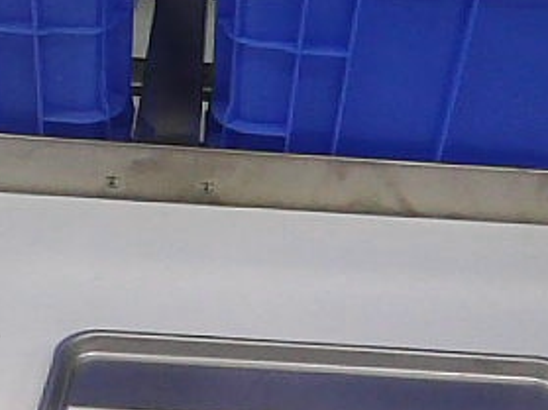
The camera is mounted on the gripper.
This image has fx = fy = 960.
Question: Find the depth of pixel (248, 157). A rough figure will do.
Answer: 58 cm.

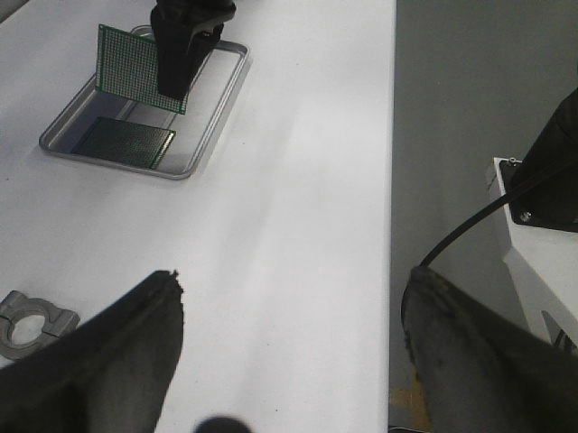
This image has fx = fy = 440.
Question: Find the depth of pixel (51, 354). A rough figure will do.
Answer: 7 cm.

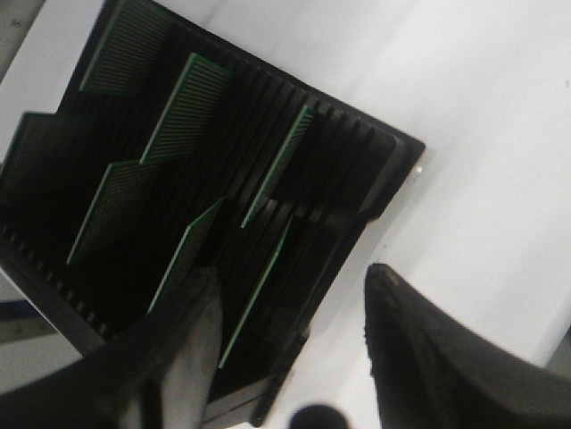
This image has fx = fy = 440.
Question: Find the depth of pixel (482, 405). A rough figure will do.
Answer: 6 cm.

